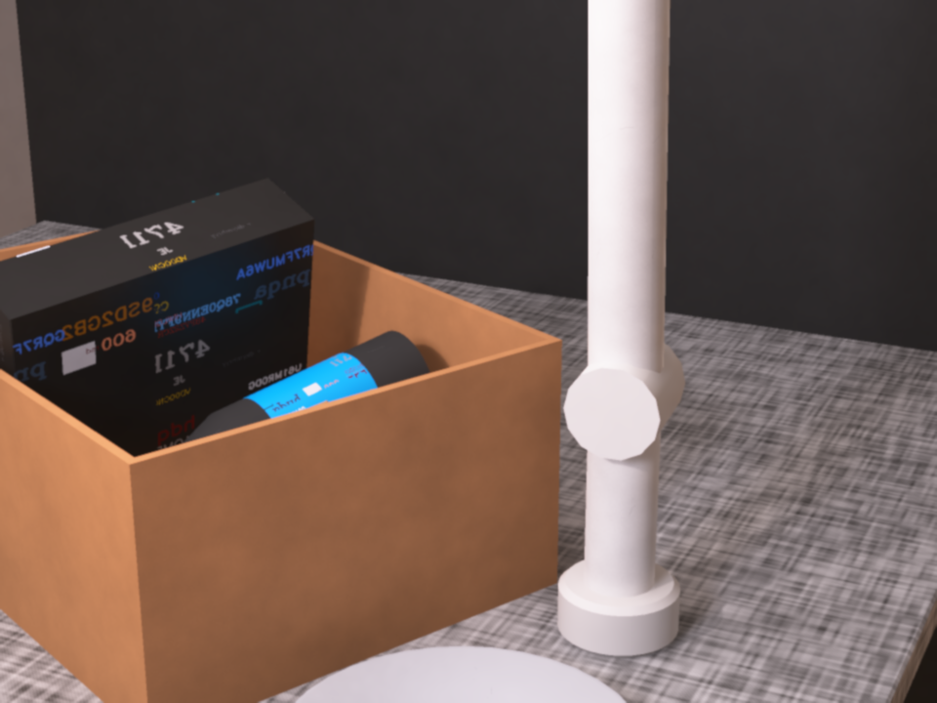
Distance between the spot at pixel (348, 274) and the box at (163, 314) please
185 mm

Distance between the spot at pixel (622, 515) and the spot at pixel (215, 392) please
302 mm

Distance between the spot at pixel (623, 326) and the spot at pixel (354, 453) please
170 mm

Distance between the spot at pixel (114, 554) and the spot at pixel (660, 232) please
350 mm

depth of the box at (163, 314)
1072 mm

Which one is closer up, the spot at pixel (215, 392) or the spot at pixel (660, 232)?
the spot at pixel (660, 232)

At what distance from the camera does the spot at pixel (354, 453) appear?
976 mm

